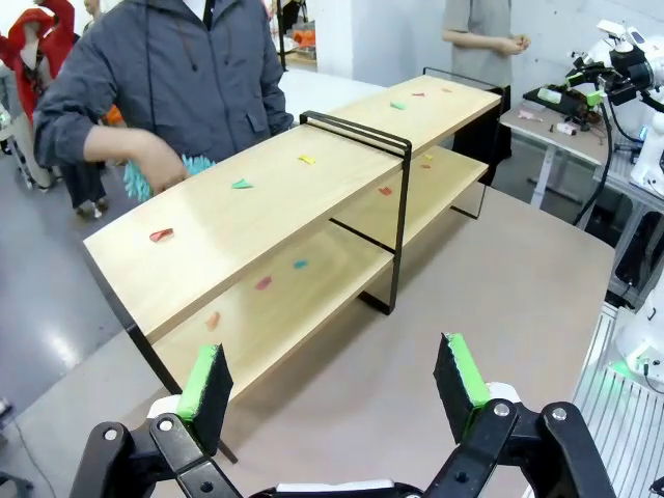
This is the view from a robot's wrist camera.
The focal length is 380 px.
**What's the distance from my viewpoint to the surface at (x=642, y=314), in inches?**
27.0 in or so.

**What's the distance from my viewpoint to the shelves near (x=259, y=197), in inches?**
17.3 in or so.

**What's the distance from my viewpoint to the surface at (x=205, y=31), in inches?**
25.5 in or so.

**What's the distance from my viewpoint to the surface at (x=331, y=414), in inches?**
22.9 in or so.

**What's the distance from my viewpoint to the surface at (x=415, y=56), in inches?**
89.3 in or so.

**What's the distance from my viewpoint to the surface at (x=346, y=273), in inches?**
23.6 in or so.

